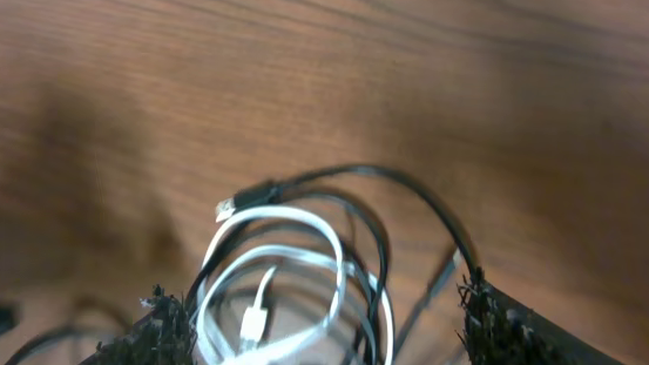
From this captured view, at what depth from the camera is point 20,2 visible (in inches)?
12.78

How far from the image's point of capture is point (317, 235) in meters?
0.254

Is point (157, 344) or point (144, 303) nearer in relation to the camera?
point (157, 344)

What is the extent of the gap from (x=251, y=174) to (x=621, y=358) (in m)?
0.253

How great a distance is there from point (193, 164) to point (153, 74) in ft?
0.276

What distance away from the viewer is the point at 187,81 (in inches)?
11.43

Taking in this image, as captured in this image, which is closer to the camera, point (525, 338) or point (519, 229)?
point (525, 338)

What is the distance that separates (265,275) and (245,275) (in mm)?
14

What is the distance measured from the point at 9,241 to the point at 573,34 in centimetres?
43.4

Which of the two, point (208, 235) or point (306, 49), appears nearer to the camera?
point (208, 235)

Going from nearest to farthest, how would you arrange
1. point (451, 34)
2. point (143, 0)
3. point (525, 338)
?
1. point (525, 338)
2. point (451, 34)
3. point (143, 0)

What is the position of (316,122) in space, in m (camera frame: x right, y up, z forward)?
(-0.006, 0.042, 0.272)

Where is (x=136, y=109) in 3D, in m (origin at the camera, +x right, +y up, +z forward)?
(-0.145, 0.056, 0.290)

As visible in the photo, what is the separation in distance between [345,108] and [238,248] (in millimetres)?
123

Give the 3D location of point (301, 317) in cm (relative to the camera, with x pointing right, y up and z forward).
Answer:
(-1.5, -8.7, 24.4)

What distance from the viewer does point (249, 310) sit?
0.792 feet

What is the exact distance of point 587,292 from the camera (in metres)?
0.231

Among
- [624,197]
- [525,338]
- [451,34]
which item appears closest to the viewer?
[525,338]

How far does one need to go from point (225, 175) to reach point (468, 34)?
20.1cm

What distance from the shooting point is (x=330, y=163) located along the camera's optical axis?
10.42 inches

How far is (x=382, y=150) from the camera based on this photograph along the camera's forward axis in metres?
0.263

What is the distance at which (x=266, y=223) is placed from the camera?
0.259m

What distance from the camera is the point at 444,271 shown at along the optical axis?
241 mm
